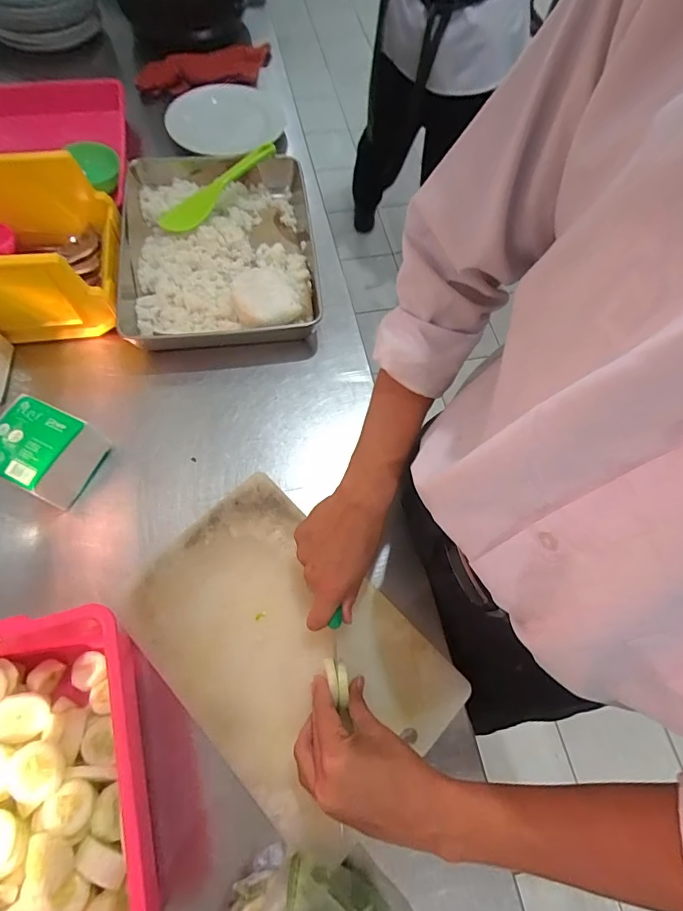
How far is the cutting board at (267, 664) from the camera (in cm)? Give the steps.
Edges: (203, 519), (427, 753)
Actual span ≈ 35.8 cm
Span in pixels = sqrt((427 - 203)^2 + (753 - 519)^2) = 324 px
Focal length ≈ 440 px
Depth = focal length * actual span / span in pixels = 440 * 35.8 / 324 = 48.6 cm
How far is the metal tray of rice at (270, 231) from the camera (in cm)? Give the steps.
Edges: (119, 253), (316, 253)
Actual span ≈ 30.7 cm
Span in pixels = 316 - 119 = 197 px
Depth = focal length * actual span / span in pixels = 440 * 30.7 / 197 = 68.6 cm
